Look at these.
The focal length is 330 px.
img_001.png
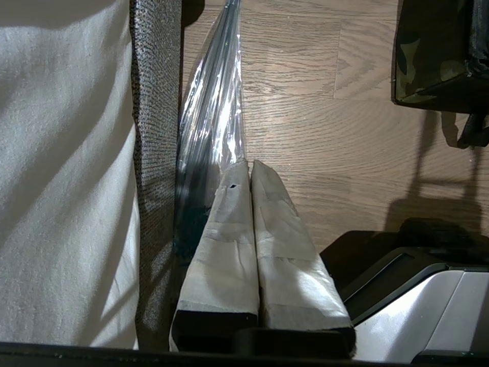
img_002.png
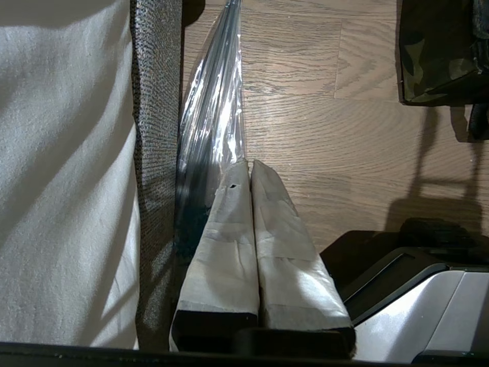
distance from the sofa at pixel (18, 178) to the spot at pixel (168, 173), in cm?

28.7cm.

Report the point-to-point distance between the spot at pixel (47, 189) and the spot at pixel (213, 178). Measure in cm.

40.3cm.

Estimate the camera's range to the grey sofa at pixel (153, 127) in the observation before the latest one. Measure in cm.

31.1cm.

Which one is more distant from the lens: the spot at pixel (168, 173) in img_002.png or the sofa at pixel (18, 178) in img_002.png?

The spot at pixel (168, 173) in img_002.png.

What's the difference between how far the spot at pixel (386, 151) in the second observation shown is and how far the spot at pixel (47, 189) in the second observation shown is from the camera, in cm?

47.2cm.

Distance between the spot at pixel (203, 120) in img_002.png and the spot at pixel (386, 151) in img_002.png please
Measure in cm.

32.9cm.

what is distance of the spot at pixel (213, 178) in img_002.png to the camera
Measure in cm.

53.7cm.

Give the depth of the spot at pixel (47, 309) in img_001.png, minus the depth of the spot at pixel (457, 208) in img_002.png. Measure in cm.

-49.3cm.

